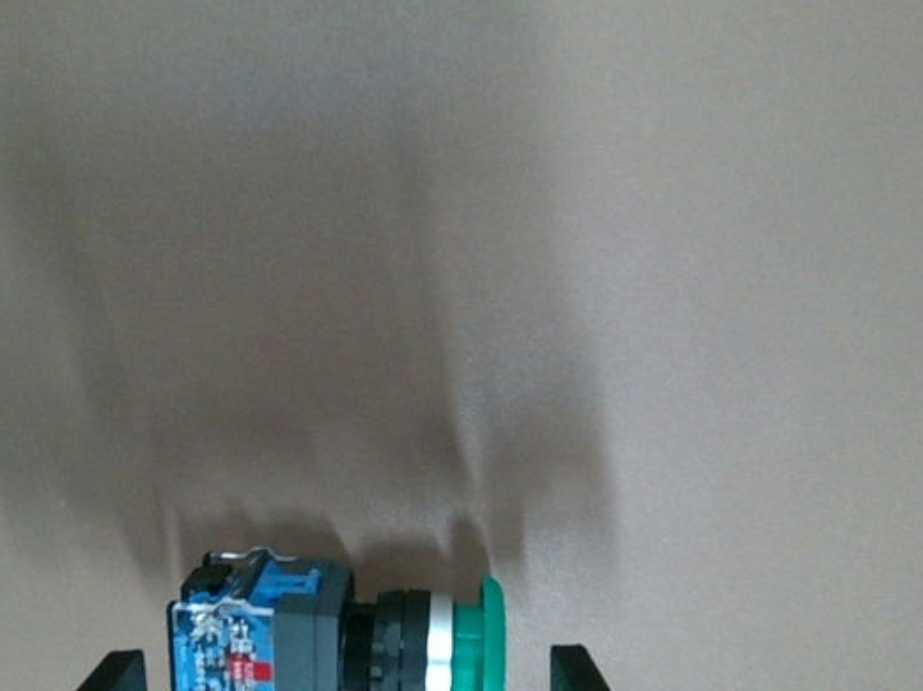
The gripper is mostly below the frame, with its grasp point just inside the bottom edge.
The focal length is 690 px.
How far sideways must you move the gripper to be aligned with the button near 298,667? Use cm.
left by 1.1 centimetres
